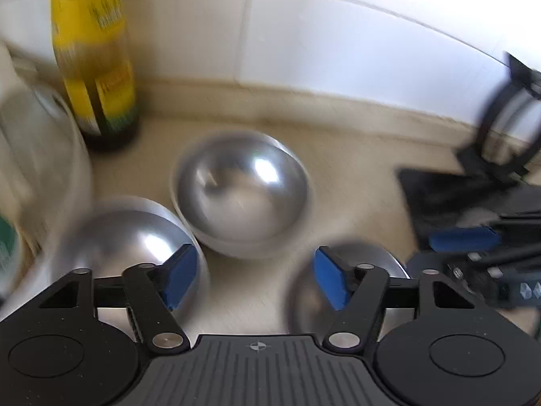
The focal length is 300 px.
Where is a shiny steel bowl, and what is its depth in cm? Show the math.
Location: (239, 187)
Opposite edges: (197, 143), (287, 242)
Apparent size = √((287 − 197)² + (242 − 143)²) = 134 px
Actual size ≈ 10.9 cm
Distance from the camera = focal length × actual size ÷ apparent size = 300 × 10.9 ÷ 134 = 24.4 cm
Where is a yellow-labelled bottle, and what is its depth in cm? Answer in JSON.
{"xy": [88, 23], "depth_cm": 16.9}
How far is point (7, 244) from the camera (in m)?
0.137
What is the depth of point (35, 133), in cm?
21.0
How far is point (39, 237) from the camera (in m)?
0.180
